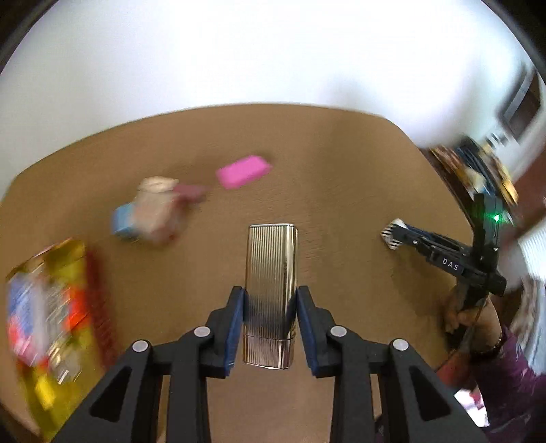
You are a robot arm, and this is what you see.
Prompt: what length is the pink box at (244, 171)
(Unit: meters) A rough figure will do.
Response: 0.08

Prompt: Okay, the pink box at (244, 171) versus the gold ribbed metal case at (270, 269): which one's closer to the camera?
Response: gold ribbed metal case

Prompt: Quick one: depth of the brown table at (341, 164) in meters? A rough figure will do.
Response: 0.36

